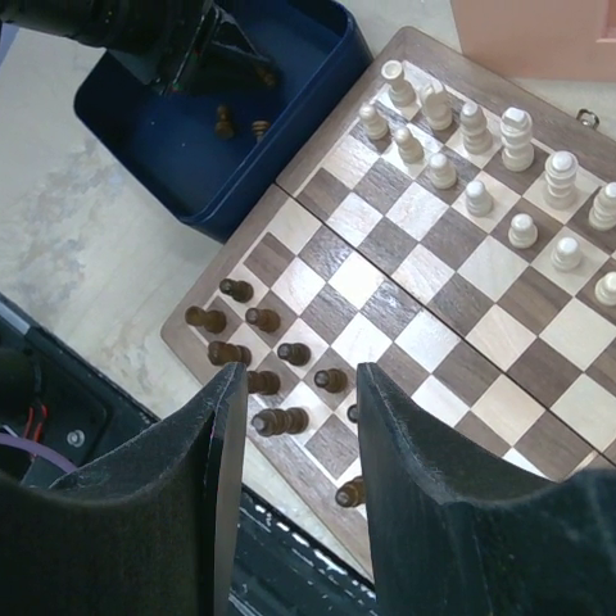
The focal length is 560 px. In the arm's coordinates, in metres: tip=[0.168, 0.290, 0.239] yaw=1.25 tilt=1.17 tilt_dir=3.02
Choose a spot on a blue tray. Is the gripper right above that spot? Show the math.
Blue tray: at (207, 176)
Where the gripper would land: (443, 414)
Offset right in the image ≈ -0.184 m
Offset up in the image ≈ 0.197 m
Image right, in the arm's axes = (cos(yaw), sin(yaw)) = (cos(1.25), sin(1.25)) = (0.315, 0.949)
Image up, in the arm's axes = (-sin(yaw), cos(yaw)) = (-0.949, 0.315)
Move = offset right * image right + offset up * image up = -0.184 * (0.315, 0.949) + 0.197 * (-0.949, 0.315) = (-0.245, -0.113) m
Goal = tip + move = (0.168, 0.290) + (-0.245, -0.113) = (-0.077, 0.177) m
Distance to move = sqrt((-0.245)^2 + (-0.113)^2) = 0.270 m
Lined up (within 0.02 m)? 0.270 >= 0.02, so no
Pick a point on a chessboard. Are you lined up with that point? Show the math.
Chessboard: at (399, 279)
Where the gripper would land: (443, 414)
Offset right in the image ≈ -0.022 m
Offset up in the image ≈ 0.085 m
Image right, in the arm's axes = (cos(yaw), sin(yaw)) = (cos(1.25), sin(1.25)) = (0.315, 0.949)
Image up, in the arm's axes = (-sin(yaw), cos(yaw)) = (-0.949, 0.315)
Move = offset right * image right + offset up * image up = -0.022 * (0.315, 0.949) + 0.085 * (-0.949, 0.315) = (-0.088, 0.006) m
Goal = tip + move = (0.168, 0.290) + (-0.088, 0.006) = (0.080, 0.296) m
Distance to move = sqrt((-0.088)^2 + 0.006^2) = 0.088 m
Lined up (within 0.02 m)? 0.088 >= 0.02, so no
